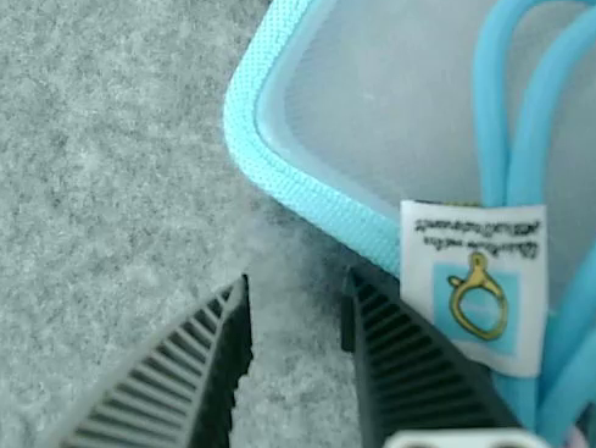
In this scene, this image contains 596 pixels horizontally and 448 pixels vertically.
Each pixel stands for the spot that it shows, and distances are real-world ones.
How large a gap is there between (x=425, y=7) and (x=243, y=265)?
3.41 inches

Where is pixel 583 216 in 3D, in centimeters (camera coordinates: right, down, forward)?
(6.6, -0.2, 12.7)

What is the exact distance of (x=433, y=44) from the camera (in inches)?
5.67

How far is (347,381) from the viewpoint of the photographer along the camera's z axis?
5.66 inches

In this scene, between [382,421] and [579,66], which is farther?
[579,66]

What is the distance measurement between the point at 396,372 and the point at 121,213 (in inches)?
4.54

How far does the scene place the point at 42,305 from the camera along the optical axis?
0.185 metres

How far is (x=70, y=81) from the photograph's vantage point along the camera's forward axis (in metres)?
0.190

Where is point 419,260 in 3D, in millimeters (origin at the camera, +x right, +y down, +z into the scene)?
(24, 7, 107)

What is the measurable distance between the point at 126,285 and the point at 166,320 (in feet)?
0.062

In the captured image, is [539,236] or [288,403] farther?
[288,403]

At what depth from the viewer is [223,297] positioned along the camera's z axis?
123 millimetres

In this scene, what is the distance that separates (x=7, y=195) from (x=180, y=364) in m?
0.131

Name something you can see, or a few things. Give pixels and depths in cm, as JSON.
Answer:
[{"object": "white tag", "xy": [473, 281], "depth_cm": 10.2}]

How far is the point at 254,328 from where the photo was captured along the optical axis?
6.10 inches

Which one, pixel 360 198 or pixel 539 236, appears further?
pixel 360 198

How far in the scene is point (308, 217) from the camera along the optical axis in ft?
0.472

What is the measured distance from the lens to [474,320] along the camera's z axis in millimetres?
102
